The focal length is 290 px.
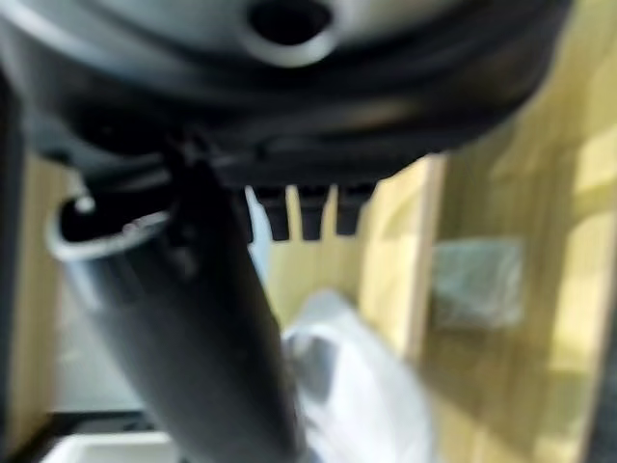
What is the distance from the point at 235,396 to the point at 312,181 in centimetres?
5.6

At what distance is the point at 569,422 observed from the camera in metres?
0.258

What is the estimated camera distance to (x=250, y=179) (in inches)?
2.77

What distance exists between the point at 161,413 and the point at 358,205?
0.089 meters

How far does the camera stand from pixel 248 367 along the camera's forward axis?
0.069 metres

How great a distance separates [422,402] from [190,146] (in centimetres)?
21.0

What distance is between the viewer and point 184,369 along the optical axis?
62 mm

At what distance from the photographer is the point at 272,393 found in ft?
0.250

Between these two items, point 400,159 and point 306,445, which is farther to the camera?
point 306,445

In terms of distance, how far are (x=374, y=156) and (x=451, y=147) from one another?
0.049 ft

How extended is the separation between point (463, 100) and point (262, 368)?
72mm

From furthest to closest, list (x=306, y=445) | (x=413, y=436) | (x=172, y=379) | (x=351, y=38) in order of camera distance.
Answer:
(x=413, y=436), (x=306, y=445), (x=172, y=379), (x=351, y=38)

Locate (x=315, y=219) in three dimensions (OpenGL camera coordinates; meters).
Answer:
(0.002, 0.009, -0.124)

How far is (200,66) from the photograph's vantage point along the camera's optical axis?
0.140 ft

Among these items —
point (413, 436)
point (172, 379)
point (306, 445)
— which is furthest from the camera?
point (413, 436)

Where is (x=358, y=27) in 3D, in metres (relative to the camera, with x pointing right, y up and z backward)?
(0.006, 0.029, -0.040)

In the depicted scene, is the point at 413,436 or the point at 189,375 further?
the point at 413,436

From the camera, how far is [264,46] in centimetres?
4.1

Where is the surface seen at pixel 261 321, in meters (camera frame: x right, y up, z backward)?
(-0.012, -0.020, -0.072)

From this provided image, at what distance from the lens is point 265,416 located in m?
0.076

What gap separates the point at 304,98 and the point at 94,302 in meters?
0.053

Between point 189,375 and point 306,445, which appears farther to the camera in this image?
point 306,445

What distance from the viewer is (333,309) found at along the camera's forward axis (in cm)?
29.2
